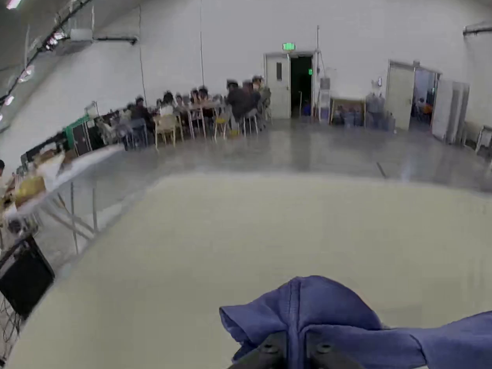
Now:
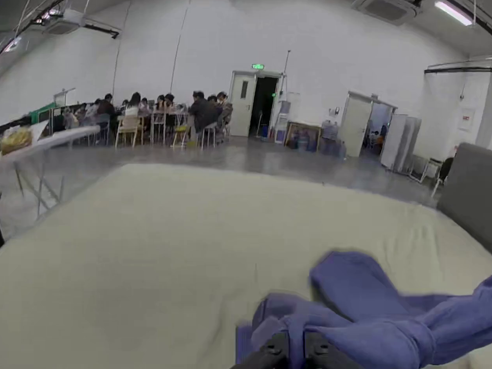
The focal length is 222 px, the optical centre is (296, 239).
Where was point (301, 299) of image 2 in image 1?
out of view
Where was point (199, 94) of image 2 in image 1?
[232, 84]
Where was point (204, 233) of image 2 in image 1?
[253, 286]
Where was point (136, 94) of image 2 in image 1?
[167, 93]
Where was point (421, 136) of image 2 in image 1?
[471, 102]
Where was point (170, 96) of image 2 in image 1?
[203, 90]
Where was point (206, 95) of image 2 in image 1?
[241, 83]
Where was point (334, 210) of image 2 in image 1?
[405, 224]
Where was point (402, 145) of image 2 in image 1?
[452, 114]
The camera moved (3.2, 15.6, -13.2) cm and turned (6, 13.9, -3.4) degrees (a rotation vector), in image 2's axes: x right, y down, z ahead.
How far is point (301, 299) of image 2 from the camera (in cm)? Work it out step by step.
Same point in image 1: out of view, so can't triangulate
Depth ≈ 40.8 cm
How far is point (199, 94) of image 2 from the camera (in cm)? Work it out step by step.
Same point in image 1: (232, 84)
Lens distortion: too large to triangulate
Depth ≈ 362.4 cm
